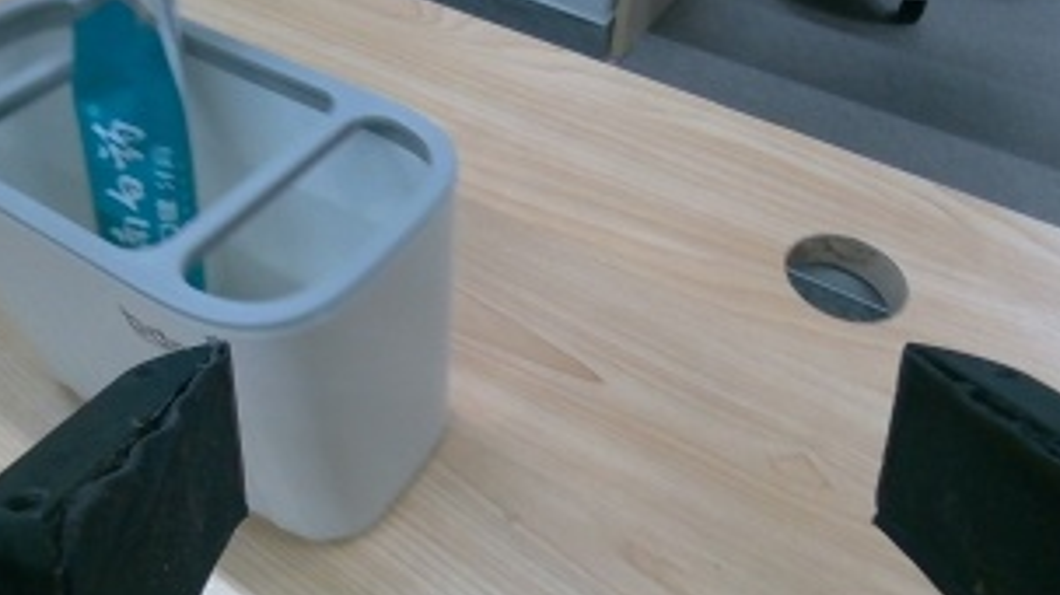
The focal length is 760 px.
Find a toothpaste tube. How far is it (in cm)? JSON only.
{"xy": [138, 201], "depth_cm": 20.3}
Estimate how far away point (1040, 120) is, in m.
1.425
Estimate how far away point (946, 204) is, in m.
0.345
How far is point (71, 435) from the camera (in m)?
0.069
